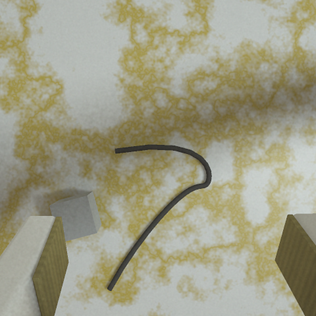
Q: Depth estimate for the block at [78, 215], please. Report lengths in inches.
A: Close to 8.7 in.
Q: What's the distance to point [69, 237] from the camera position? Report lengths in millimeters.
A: Its depth is about 220 mm.
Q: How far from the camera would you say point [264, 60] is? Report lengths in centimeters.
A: Approximately 26.1 cm.
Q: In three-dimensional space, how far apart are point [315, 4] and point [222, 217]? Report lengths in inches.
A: Around 7.9 in, point to point.
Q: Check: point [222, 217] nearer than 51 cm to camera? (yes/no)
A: yes
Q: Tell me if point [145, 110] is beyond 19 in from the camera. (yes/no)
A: no
